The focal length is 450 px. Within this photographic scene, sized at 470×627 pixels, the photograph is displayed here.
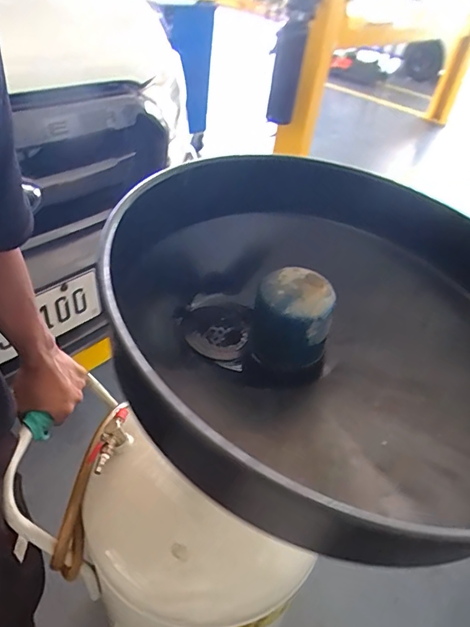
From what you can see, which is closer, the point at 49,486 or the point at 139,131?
the point at 139,131

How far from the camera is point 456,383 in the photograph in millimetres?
445

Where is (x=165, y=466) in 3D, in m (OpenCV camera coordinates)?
(-0.112, 0.246, 0.720)

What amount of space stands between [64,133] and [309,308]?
2.456ft

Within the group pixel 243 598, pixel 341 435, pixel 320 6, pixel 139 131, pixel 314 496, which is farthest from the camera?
pixel 320 6

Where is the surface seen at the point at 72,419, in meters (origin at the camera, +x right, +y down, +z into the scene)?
(-0.502, 0.328, 1.378)

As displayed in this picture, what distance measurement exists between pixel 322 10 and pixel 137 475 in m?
2.269

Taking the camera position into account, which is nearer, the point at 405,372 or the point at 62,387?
the point at 405,372

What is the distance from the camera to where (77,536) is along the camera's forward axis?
65.4 centimetres

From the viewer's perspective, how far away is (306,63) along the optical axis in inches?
89.97

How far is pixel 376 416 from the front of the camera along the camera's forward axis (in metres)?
0.404

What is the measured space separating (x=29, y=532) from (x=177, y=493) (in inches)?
8.44

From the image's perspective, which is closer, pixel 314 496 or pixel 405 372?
pixel 314 496

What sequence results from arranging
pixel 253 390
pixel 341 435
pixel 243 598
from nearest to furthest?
pixel 341 435 < pixel 253 390 < pixel 243 598

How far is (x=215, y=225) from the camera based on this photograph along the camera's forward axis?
546 mm

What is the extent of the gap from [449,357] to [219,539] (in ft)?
1.430

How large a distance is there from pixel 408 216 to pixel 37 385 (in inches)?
21.57

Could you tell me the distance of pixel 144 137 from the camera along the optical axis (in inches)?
42.15

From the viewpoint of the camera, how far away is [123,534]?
0.706 metres

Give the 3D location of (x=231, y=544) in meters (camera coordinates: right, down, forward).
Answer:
(-0.005, 0.345, 0.667)

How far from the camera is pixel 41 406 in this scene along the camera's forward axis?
25.67 inches

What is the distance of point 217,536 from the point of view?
67.8 cm

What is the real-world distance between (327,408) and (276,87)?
2574 millimetres
